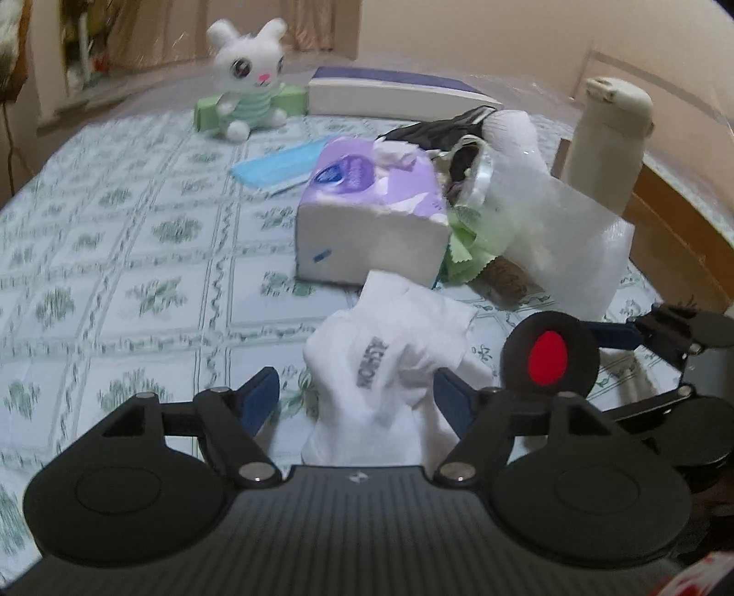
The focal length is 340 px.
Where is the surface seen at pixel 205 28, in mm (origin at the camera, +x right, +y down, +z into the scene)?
(-879, -1510, 1382)

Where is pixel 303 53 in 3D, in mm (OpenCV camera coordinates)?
(-287, -1231, 1448)

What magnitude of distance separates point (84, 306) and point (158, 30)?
2113 mm

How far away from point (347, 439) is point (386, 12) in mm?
1479

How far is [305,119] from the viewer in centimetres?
52.3

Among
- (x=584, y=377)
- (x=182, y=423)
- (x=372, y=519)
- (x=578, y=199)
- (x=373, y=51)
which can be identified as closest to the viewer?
(x=372, y=519)

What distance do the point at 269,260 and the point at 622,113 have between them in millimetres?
300

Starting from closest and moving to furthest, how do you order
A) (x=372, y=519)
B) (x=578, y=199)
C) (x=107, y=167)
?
(x=372, y=519)
(x=578, y=199)
(x=107, y=167)

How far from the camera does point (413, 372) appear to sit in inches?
5.75

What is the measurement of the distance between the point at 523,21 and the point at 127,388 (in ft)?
6.061

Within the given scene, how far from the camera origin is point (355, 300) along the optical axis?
0.236 meters

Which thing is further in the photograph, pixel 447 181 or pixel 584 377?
pixel 447 181

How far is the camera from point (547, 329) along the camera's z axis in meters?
0.197

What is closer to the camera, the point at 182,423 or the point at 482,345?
the point at 182,423

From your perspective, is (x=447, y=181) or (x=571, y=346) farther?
(x=447, y=181)

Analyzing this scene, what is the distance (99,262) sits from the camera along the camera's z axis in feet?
0.784

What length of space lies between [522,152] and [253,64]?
0.361 m

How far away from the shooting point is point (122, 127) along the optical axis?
49.9 centimetres

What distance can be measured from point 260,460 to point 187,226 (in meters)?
0.275

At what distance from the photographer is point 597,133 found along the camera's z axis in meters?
0.197

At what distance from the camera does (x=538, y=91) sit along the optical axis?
3.642 feet

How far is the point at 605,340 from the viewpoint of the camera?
19.3 cm

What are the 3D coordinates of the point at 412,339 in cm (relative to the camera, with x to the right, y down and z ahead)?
(2.4, 2.1, 14.7)
